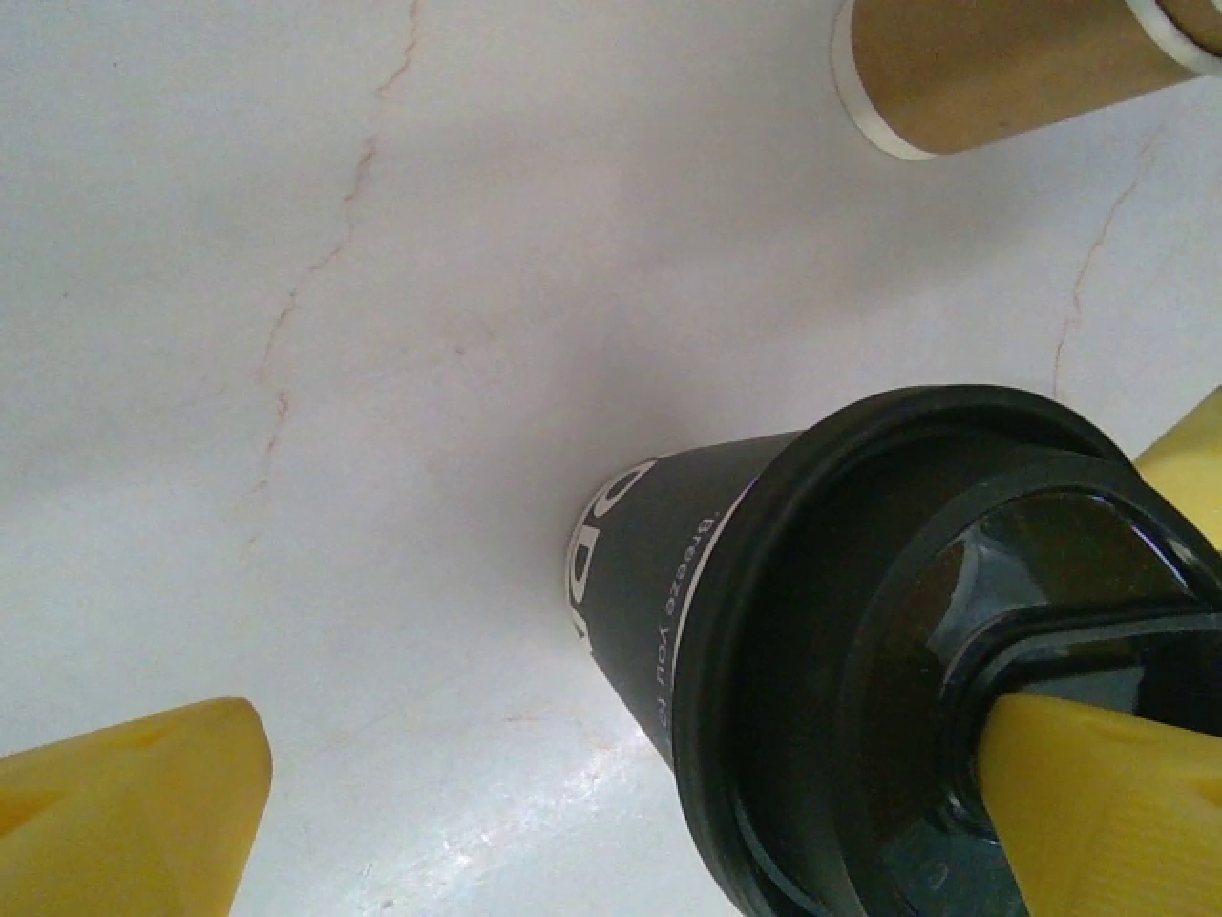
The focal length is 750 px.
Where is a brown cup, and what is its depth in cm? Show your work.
Pixel: (940, 77)
Edge pixels: (837, 80), (1182, 80)
Apparent span = 1182 − 837 = 345 px
Physical span ≈ 9.3 cm
Depth = focal length × physical span / apparent span = 750 × 9.3 / 345 = 20.2 cm
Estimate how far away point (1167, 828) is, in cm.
6.4
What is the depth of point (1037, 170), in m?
0.280
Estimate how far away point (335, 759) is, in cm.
17.6
